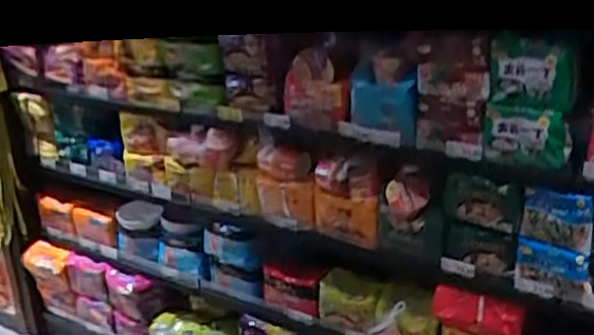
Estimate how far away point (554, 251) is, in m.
1.371
